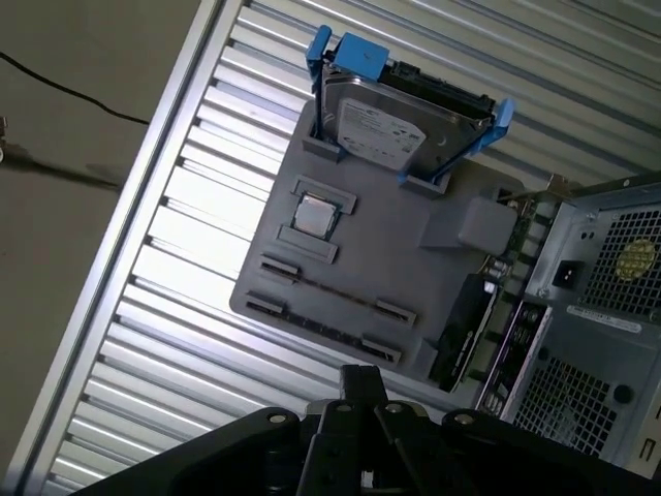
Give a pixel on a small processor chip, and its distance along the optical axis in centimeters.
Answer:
[313,215], 36.2 centimeters

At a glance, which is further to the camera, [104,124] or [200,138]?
[104,124]

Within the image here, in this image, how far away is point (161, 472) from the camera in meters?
0.082

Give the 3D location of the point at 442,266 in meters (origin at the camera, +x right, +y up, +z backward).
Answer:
(0.101, -0.013, -0.371)

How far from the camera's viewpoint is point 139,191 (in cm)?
37.4

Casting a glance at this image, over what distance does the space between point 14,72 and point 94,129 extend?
0.889 ft

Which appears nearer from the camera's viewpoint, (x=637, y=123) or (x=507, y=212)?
(x=507, y=212)

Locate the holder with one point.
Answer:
(413, 280)

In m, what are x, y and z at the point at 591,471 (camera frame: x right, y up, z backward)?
(0.054, -0.045, -0.084)

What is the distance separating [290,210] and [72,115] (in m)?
1.052

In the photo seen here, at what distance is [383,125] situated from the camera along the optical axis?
0.884ft

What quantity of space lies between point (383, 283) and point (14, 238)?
3.883ft

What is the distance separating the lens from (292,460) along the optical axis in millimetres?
104

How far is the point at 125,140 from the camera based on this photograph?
1.094 meters

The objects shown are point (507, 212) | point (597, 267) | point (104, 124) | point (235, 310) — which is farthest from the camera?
point (104, 124)

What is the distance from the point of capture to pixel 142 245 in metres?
0.375

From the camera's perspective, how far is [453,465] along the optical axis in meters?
0.081

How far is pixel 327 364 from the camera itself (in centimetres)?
37.8

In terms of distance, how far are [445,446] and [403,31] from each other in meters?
0.381
